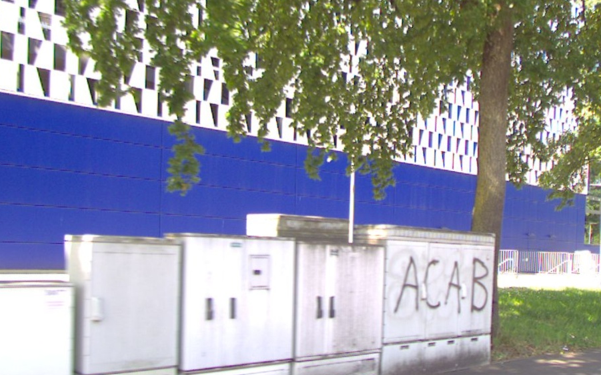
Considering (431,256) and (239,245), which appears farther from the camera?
(431,256)

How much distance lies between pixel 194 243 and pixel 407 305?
271 cm

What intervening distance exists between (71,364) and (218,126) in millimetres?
18658

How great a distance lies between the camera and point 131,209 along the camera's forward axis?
2093cm

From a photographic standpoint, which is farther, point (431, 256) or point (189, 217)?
point (189, 217)

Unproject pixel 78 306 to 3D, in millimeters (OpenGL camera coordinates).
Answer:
(-1634, -841, -4854)

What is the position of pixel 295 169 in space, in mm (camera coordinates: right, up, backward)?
(-168, 625, -25431)

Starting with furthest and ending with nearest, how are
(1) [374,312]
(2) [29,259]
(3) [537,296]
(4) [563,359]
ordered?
(2) [29,259] > (3) [537,296] > (4) [563,359] > (1) [374,312]

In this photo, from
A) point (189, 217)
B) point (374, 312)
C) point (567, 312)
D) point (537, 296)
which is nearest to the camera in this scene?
point (374, 312)

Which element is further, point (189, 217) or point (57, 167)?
point (189, 217)

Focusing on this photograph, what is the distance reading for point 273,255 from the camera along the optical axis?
5.84m

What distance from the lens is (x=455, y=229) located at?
757cm

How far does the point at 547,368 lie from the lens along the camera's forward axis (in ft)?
25.8

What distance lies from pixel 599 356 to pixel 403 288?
3.75 meters

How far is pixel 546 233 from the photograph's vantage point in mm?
37517

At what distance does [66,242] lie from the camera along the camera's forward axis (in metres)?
19.5

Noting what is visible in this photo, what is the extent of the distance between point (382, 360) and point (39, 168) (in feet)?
49.6

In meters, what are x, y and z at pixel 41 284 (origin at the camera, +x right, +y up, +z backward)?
(-1.77, -0.65, -4.54)

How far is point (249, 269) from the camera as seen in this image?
222 inches

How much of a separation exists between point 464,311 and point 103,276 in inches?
175

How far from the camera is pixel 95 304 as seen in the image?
15.6 ft

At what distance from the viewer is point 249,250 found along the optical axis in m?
5.70

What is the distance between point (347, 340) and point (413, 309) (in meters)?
1.05
